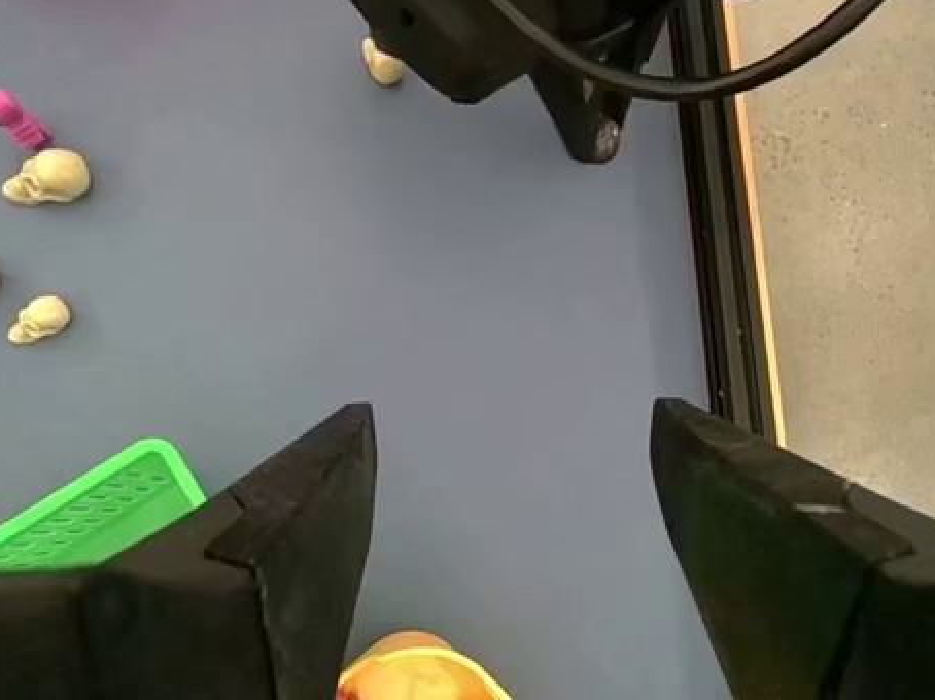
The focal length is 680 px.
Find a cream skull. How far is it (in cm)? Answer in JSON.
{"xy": [50, 178], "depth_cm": 27.0}
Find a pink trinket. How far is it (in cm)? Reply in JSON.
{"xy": [1, 106], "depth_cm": 25.7}
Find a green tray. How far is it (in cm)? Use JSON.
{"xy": [136, 491], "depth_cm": 24.7}
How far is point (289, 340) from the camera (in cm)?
29.0
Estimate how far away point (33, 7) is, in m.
0.299
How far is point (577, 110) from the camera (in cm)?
28.2
